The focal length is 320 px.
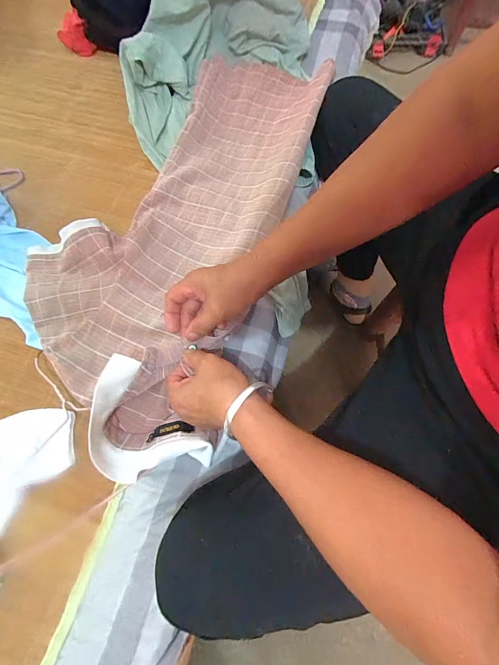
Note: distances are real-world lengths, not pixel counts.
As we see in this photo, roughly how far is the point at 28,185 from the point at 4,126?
0.508 feet

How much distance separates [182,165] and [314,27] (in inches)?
17.86

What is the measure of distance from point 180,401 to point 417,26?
1634mm

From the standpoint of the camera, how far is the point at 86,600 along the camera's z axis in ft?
1.152

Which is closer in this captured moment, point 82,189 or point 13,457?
point 13,457

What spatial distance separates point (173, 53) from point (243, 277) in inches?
18.96

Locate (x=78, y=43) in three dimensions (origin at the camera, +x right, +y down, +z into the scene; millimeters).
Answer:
(-329, -557, 622)

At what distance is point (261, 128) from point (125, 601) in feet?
2.259

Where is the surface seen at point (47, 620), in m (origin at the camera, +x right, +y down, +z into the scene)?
(-0.216, 0.308, 0.346)

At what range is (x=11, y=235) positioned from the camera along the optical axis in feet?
1.654

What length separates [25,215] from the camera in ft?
1.748

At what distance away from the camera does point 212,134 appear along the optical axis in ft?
1.810

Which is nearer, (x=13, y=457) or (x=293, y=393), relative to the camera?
(x=13, y=457)

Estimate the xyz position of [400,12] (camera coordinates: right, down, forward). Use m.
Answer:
(0.629, -1.329, 1.344)

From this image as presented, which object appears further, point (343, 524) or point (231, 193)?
point (231, 193)

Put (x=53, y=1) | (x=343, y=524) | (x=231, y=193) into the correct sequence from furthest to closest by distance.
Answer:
(x=53, y=1) → (x=231, y=193) → (x=343, y=524)

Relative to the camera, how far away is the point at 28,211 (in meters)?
0.536

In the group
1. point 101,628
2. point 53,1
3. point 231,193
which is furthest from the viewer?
point 53,1

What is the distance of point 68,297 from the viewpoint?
17.53 inches

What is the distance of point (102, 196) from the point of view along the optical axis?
0.538 meters

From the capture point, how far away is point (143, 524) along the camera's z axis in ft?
1.213

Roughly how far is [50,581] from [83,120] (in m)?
0.711

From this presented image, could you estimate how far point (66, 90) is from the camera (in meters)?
0.623
